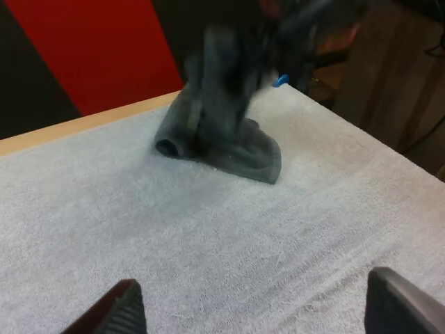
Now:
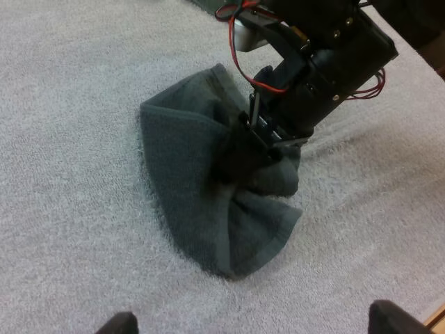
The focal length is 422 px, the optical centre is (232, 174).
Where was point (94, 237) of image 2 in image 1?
out of view
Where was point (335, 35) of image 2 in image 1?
moved
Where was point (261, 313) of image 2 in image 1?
out of view
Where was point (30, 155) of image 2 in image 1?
out of view
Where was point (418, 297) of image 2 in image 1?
out of view
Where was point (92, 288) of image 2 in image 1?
out of view
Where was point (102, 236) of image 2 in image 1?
out of view
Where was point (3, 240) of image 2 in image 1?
out of view
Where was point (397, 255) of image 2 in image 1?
out of view
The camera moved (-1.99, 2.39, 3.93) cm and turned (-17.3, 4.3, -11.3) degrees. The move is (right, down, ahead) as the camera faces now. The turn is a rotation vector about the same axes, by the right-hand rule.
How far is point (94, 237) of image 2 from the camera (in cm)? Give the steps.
Same point in image 1: out of view, so can't triangulate
Depth by eye: about 35.8 cm
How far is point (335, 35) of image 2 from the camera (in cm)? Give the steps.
Same point in image 1: it moved, so can't triangulate
Depth by eye: about 28.4 cm
